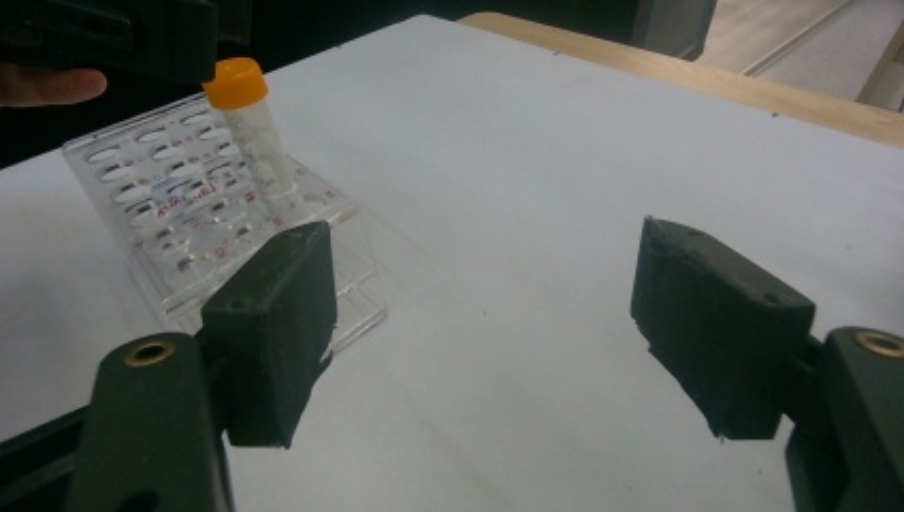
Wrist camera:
- required jaw opening for the orange cap @ (237, 90): 0.8 inches
